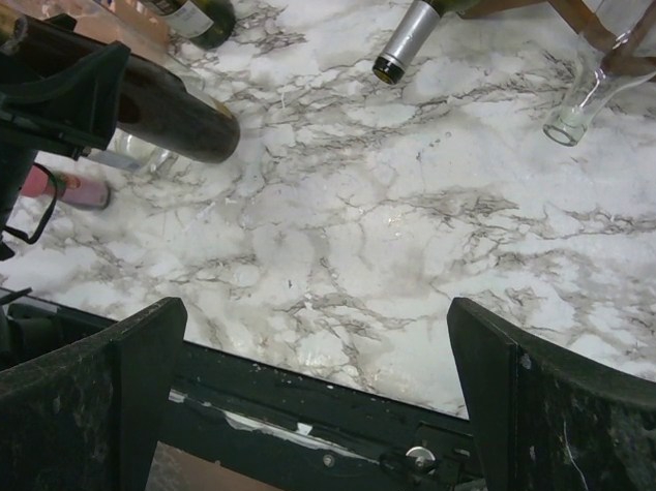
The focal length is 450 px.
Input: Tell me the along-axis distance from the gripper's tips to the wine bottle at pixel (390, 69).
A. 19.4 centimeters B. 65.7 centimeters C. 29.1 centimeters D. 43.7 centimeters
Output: C. 29.1 centimeters
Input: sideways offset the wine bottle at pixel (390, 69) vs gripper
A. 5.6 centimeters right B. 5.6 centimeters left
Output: A. 5.6 centimeters right
